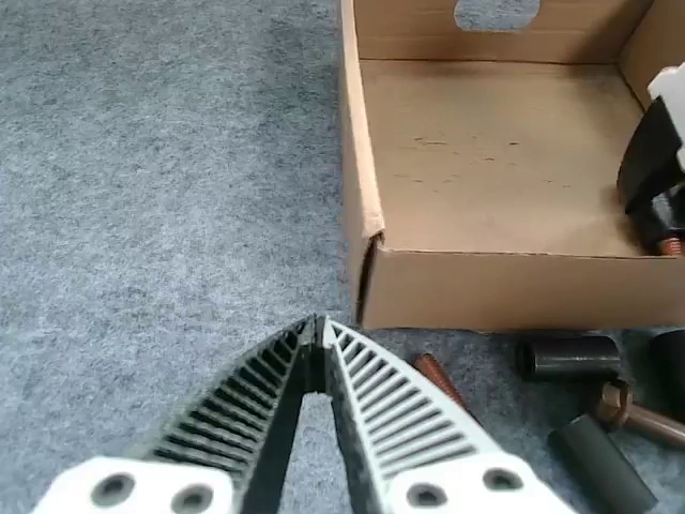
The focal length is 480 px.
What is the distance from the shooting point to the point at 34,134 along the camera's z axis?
258mm

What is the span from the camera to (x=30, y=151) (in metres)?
0.251

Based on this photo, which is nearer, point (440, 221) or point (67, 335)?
point (67, 335)

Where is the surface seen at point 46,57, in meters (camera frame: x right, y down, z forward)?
(-0.180, -0.122, 0.295)

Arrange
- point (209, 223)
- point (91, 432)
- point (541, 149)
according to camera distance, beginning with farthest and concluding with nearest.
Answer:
point (541, 149) > point (209, 223) > point (91, 432)

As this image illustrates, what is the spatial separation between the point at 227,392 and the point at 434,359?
0.114 metres

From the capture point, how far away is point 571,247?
0.735ft

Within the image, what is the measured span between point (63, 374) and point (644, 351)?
235 millimetres

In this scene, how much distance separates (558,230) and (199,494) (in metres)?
0.205

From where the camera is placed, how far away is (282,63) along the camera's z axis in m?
0.299

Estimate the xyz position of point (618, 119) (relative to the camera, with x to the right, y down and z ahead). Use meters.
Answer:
(0.156, -0.077, 0.272)

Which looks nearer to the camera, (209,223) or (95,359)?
(95,359)

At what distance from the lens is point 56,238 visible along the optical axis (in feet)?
0.729

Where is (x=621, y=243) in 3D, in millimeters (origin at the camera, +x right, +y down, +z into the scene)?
(131, -6, 226)

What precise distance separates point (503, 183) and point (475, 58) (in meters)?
0.098

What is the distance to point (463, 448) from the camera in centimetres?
8.1

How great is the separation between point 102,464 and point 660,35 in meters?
0.312

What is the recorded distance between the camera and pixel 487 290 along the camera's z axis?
167 mm

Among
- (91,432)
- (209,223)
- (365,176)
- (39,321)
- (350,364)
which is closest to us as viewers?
(350,364)

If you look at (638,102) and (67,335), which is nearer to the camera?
(67,335)

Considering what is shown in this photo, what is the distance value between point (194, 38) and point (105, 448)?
250 millimetres

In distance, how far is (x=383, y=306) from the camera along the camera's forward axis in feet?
0.574

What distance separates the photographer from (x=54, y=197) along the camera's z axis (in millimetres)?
235
